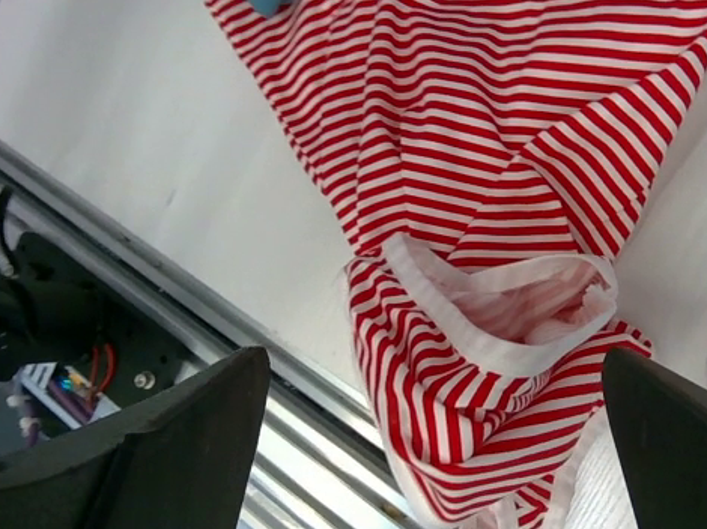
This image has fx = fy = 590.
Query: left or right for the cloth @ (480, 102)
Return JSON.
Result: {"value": "right"}
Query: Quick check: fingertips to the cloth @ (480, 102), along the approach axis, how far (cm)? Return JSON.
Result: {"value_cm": 22.3}
